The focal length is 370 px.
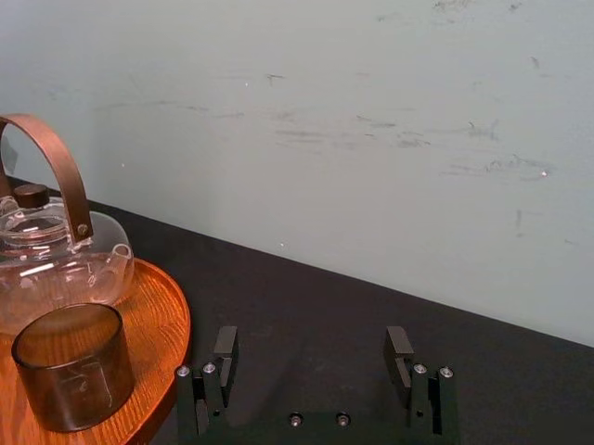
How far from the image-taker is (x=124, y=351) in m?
0.26

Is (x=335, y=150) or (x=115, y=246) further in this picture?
(x=335, y=150)

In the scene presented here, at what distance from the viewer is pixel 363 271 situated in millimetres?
441

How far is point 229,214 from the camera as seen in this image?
1.663 ft

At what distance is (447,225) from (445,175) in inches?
2.08

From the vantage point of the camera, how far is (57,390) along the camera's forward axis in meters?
0.23

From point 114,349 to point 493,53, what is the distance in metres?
0.37

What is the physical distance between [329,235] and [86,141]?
0.44 m

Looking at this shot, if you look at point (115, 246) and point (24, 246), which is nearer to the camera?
point (24, 246)

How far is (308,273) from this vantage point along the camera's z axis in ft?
1.48

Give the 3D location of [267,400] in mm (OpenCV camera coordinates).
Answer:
(-24, 133, 281)

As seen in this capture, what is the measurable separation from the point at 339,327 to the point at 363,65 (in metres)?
0.26

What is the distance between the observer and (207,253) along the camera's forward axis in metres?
0.49

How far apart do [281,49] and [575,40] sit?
0.26 meters

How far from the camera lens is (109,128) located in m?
0.56

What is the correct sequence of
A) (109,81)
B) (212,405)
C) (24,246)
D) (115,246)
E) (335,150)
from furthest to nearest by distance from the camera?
(109,81) → (335,150) → (115,246) → (24,246) → (212,405)

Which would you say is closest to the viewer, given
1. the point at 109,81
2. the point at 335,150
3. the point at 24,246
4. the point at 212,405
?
the point at 212,405

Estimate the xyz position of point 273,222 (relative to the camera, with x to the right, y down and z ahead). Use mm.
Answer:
(-34, -8, 476)

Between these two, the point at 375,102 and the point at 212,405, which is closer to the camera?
the point at 212,405

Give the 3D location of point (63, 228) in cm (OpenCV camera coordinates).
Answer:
(-20.9, 0.0, 32.2)

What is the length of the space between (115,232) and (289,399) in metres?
0.23

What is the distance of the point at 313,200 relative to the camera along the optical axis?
0.44m

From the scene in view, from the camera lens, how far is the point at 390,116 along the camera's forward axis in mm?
361
